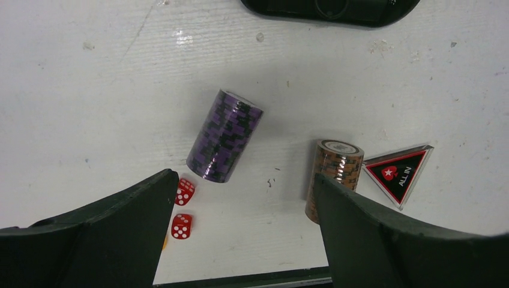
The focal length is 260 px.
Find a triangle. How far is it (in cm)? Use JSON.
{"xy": [393, 169], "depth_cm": 24.5}
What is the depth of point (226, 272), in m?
0.279
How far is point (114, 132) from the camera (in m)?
0.225
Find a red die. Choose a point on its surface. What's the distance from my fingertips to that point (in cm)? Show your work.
Where the fingertips would meet: at (244, 176), depth ≈ 14.9 cm
Red die: at (182, 220), depth ≈ 24.5 cm
Ahead = object depth - fingertip depth = 24.5 - 14.9 = 9.6 cm
Right of the fingertips ≈ -6.1 cm
Down from the fingertips ≈ 5.2 cm
Total distance = √(ahead² + right² + down²) = √(9.6² + (-6.1)² + 5.2²) = 12.5 cm
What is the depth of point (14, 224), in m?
0.247
